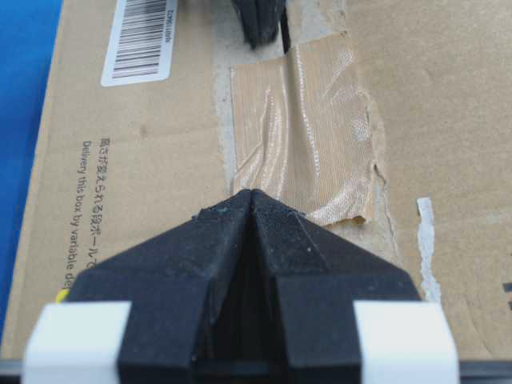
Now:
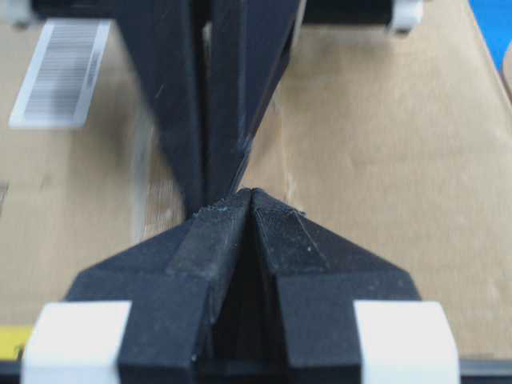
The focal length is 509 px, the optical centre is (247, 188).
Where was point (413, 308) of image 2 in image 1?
on the gripper
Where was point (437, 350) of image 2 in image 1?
on the gripper
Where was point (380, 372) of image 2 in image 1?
on the gripper
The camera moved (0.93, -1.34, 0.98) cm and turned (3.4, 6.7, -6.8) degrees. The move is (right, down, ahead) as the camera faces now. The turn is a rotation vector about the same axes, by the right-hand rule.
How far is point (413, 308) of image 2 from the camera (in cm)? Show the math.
In image 1: it moves with the camera, so can't triangulate
Depth by eye ≈ 6.6 cm
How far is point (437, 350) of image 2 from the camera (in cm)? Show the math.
In image 1: it moves with the camera, so can't triangulate
Depth by eye ≈ 6.0 cm
